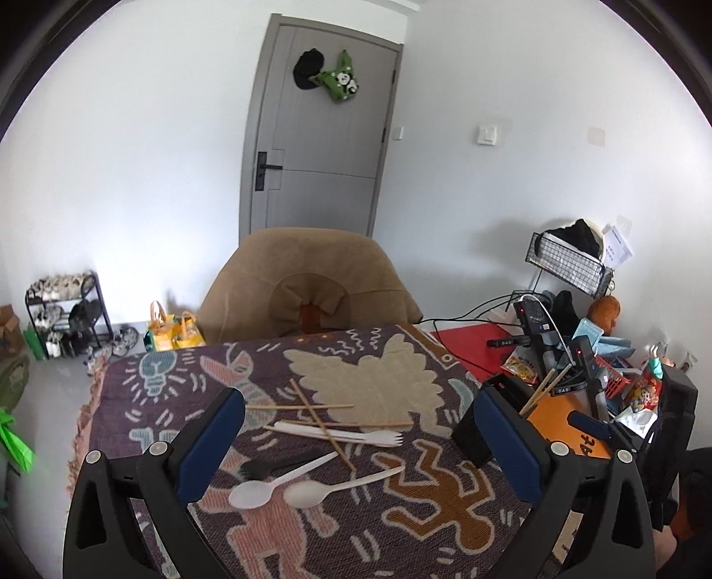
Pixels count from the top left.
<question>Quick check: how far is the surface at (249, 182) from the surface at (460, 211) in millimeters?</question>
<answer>1120 mm.</answer>
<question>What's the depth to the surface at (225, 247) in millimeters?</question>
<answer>1474 mm.</answer>
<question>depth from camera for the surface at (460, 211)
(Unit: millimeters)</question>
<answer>1091 mm.</answer>
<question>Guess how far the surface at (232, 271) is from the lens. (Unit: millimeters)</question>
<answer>610 mm.</answer>
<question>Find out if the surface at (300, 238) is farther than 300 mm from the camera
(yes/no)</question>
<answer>Yes.</answer>
